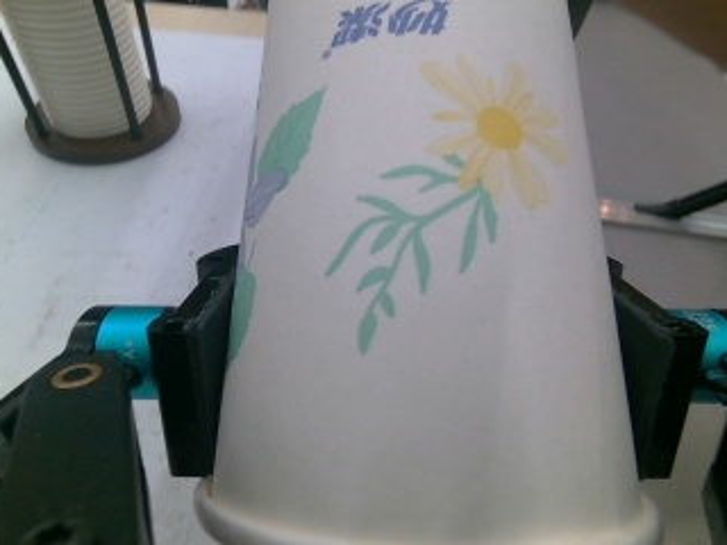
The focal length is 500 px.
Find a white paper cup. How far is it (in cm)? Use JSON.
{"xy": [428, 425], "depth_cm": 6.2}
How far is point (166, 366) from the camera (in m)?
0.076
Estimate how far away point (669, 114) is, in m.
1.647
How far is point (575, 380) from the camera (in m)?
0.066
